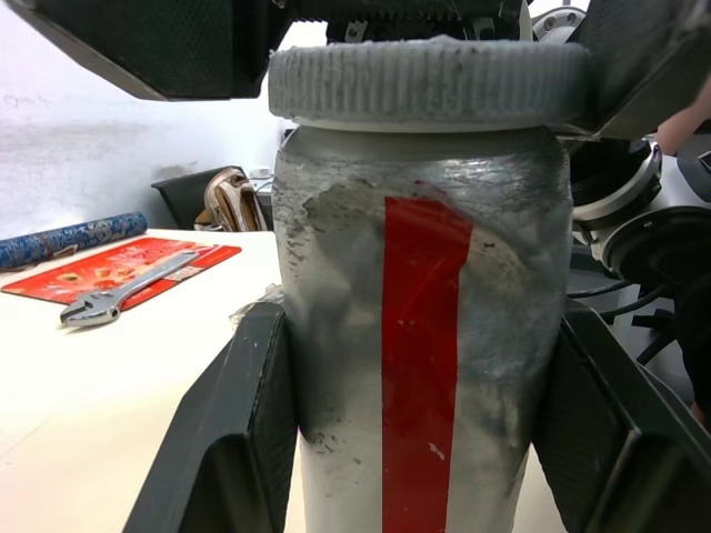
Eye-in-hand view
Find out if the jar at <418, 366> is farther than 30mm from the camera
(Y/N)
Y.
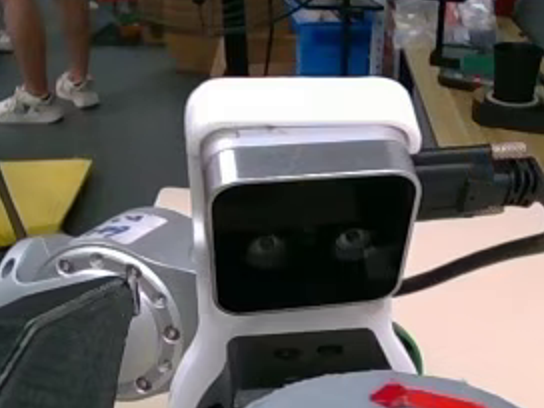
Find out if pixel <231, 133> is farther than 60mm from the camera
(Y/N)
Y.
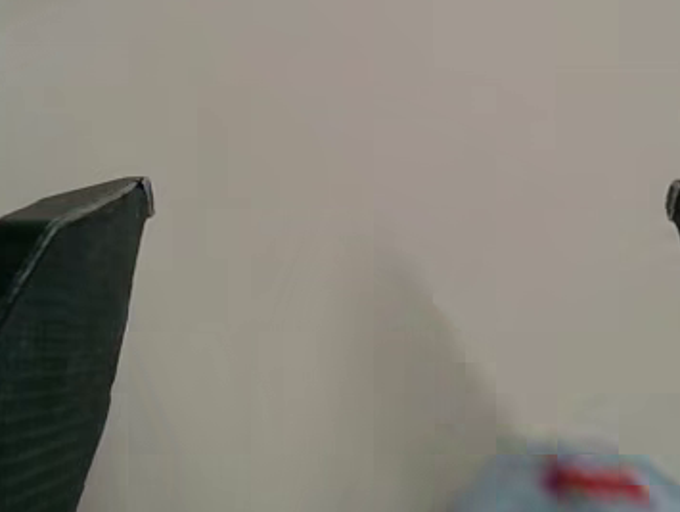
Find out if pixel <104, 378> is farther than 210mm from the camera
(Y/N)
N.
